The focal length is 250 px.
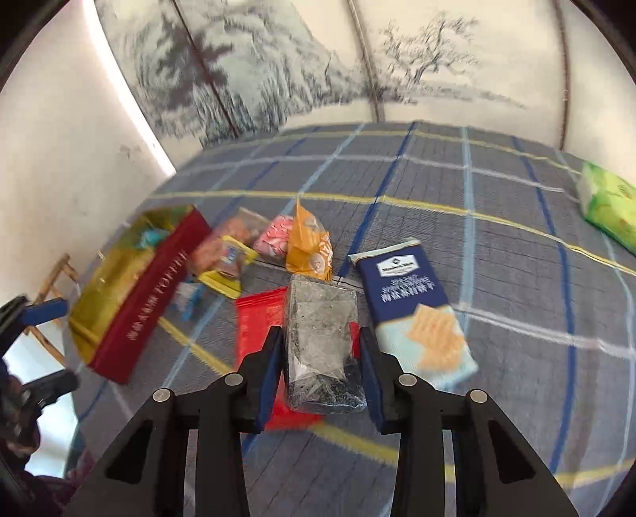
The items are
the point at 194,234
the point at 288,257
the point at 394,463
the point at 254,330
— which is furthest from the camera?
the point at 194,234

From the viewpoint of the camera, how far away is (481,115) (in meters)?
0.390

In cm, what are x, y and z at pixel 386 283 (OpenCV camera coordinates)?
(4.8, 1.0, 16.9)

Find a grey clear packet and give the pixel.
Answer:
(320, 329)

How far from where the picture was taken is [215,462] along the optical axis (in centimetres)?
4.2

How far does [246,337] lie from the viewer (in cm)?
17.3

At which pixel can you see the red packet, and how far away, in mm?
(254, 322), 181 mm

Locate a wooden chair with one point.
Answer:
(55, 278)

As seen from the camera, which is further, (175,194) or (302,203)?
(175,194)

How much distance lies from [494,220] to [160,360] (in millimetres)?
364

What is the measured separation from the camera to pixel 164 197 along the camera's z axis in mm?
493

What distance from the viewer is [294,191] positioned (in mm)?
316

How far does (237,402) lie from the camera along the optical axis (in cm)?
6.8

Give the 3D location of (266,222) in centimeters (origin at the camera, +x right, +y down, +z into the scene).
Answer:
(-6.0, -5.3, 26.7)

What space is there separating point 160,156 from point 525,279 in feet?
4.522

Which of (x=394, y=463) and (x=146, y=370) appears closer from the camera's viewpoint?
(x=394, y=463)

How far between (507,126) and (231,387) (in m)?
0.669

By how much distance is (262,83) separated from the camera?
1.818 feet

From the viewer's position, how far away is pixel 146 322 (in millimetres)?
214

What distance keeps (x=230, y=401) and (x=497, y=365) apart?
15.9 centimetres
